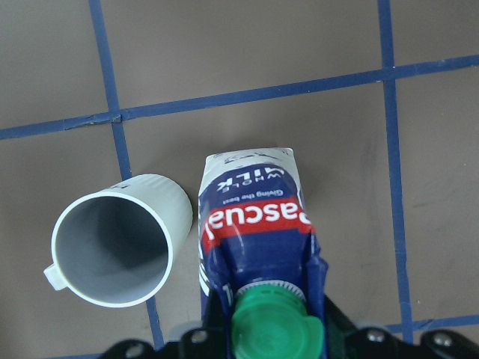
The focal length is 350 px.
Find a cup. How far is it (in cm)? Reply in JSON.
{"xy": [118, 238], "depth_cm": 31.8}
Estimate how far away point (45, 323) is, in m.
0.357
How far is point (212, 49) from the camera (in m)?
0.300
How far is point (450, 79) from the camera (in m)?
0.293
